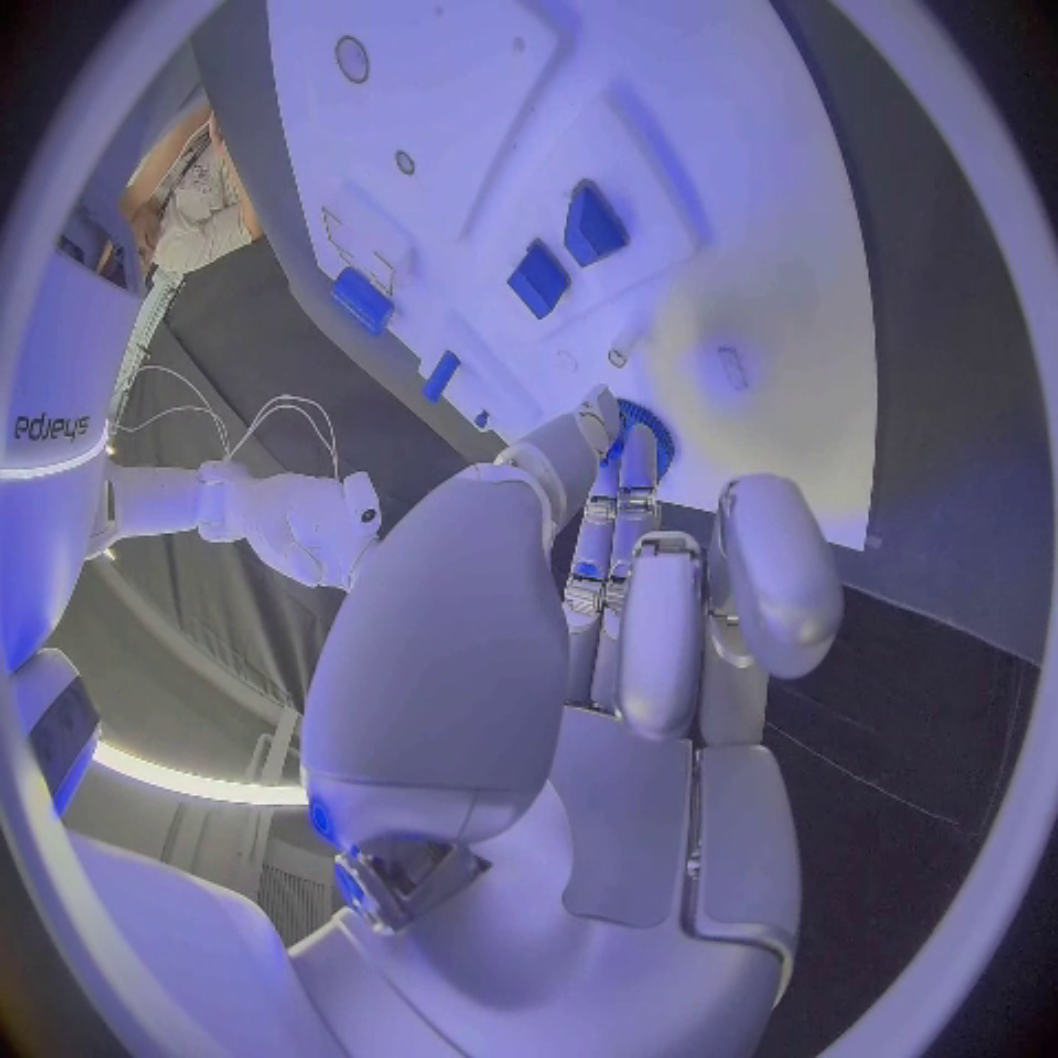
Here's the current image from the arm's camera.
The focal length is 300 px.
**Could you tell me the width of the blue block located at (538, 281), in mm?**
20

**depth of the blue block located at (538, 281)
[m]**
0.111

